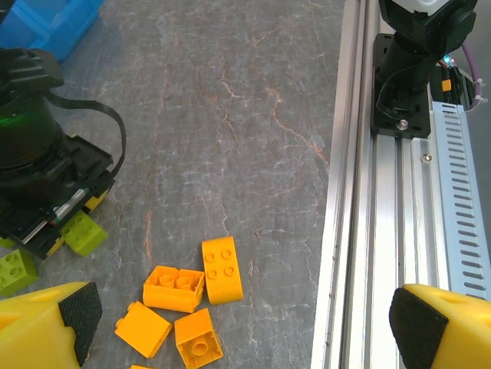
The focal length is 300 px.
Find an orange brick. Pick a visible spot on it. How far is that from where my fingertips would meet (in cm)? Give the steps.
Where the fingertips would meet: at (245, 297), depth ≈ 9.4 cm
Orange brick: at (224, 284), depth ≈ 27.8 cm
Ahead = object depth - fingertip depth = 27.8 - 9.4 = 18.4 cm
Right of the fingertips ≈ -1.7 cm
Down from the fingertips ≈ 5.7 cm
Distance = √(ahead² + right² + down²) = √(18.4² + (-1.7)² + 5.7²) = 19.3 cm
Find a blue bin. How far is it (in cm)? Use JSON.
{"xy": [51, 26], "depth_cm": 42.4}
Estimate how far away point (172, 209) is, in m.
0.338
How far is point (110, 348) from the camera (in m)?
0.270
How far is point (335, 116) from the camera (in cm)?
39.9
